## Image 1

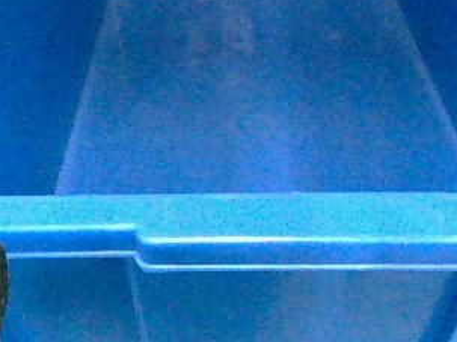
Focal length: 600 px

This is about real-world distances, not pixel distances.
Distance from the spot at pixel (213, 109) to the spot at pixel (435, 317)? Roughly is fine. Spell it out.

thirty centimetres

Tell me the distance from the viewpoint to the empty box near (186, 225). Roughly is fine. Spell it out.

twenty centimetres

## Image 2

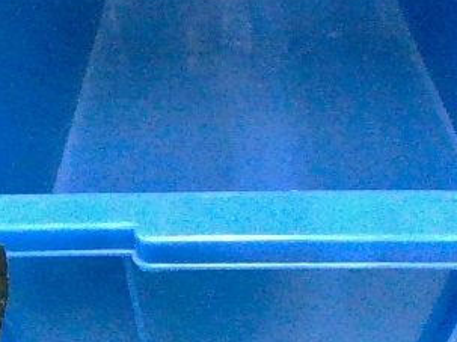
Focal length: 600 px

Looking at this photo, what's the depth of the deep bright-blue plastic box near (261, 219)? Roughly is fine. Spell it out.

twenty centimetres

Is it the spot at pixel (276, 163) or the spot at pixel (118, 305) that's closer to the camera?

the spot at pixel (118, 305)

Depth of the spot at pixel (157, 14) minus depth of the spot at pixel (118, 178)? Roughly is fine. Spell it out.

eighteen centimetres

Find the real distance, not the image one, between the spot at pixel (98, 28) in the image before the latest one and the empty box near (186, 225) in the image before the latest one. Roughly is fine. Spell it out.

forty-six centimetres

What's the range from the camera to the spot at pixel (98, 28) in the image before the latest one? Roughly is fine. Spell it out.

sixty centimetres

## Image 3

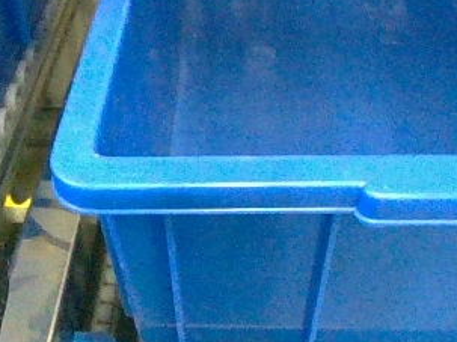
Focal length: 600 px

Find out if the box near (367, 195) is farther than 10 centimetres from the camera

yes

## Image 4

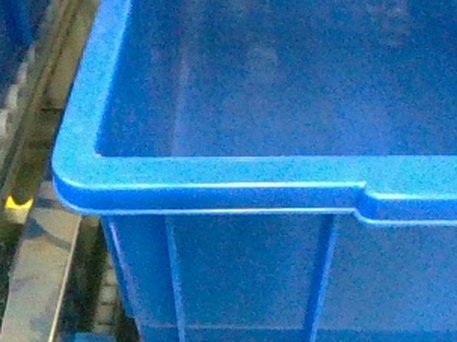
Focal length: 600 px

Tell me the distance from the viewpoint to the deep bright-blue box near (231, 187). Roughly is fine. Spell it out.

twenty-two centimetres

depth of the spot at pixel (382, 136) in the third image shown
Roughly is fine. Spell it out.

fifty centimetres

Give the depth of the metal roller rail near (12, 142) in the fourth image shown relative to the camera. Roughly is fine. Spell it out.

forty-nine centimetres

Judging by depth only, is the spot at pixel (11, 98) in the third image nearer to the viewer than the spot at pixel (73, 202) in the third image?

no

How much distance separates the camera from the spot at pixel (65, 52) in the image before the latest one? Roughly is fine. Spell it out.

sixty-one centimetres

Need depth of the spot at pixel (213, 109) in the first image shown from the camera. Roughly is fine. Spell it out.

fifty-two centimetres

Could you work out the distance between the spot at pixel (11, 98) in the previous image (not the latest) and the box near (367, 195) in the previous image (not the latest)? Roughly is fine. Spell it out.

thirty-nine centimetres

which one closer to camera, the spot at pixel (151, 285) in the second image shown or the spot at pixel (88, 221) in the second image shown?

the spot at pixel (88, 221) in the second image shown

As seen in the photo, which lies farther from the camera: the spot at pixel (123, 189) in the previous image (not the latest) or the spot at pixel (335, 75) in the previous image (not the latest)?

the spot at pixel (335, 75) in the previous image (not the latest)

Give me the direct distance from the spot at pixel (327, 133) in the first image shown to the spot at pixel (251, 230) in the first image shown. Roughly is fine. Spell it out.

thirty-two centimetres

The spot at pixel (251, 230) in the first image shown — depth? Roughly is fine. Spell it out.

nineteen centimetres

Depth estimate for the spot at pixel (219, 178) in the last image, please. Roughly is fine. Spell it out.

twenty-three centimetres

